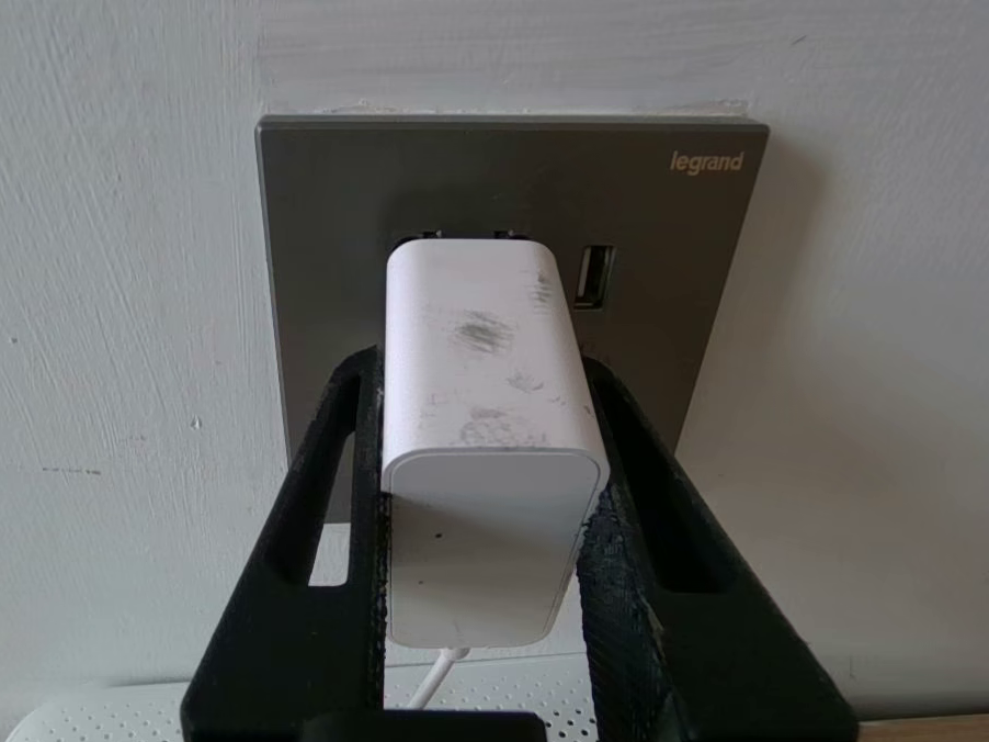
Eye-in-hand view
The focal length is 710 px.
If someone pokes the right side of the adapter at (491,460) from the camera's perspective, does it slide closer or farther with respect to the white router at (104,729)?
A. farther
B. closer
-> B.
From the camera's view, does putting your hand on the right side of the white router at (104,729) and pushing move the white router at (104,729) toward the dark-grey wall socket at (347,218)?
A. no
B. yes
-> A.
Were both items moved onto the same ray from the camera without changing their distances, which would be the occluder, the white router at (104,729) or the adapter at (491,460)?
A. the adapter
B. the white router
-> A.
